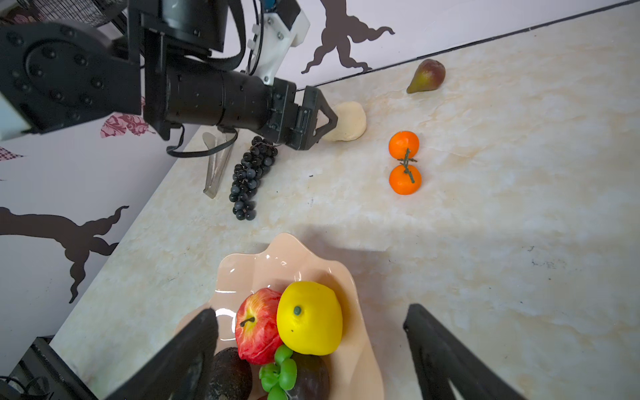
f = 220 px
(1) Fingertips: closer than 22 cm to the brownish pear at 427,79?
Solution: Nope
(2) How far in front of the tool tip does the apple at 258,340 sit along the approach axis, ignoring sideways offset?
Solution: 8.0 cm
(3) How far past the fingertips, in the pointing direction, is the yellow lemon at 310,311?
Solution: 6.9 cm
(4) Moving forward 10 cm along where it's aimed, does the hand stay short of the fruit bowl at 285,264?
Solution: Yep
(5) The fruit bowl at 285,264: left or right of the hand?
Solution: Left
(6) State the up/down offset of the apple at 258,340 from the gripper's pointing line in the gripper's frame.
Solution: Down by 14.7 cm
